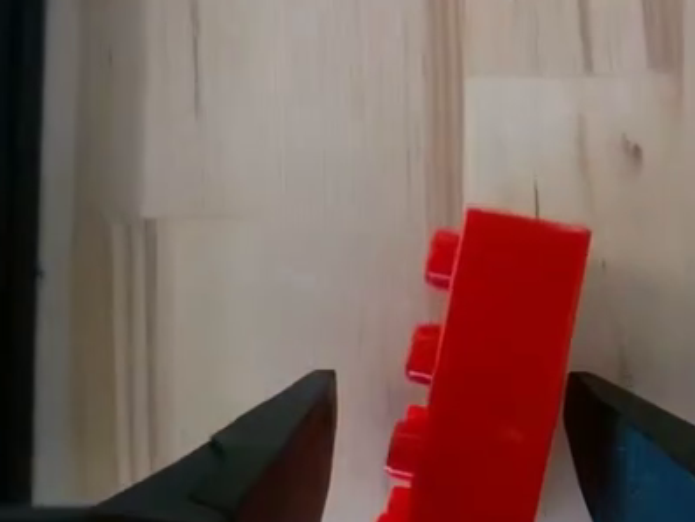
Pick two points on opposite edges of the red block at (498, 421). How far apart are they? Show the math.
Physical size ~ 1.9 cm
Opposite edges: (423, 406), (552, 432)
Apparent size = sqrt((552 - 423)**2 + (432 - 406)**2) = 132 px
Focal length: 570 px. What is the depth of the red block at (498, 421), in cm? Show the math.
Distance = focal length * physical size / apparent size = 570 * 1.9 / 132 = 8.2 cm
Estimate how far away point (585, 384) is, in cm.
9.9
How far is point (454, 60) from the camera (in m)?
0.115
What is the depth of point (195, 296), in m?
0.121
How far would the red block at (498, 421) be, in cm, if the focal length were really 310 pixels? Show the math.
Distance = focal length * physical size / apparent size = 310 * 1.9 / 132 = 4.5 cm
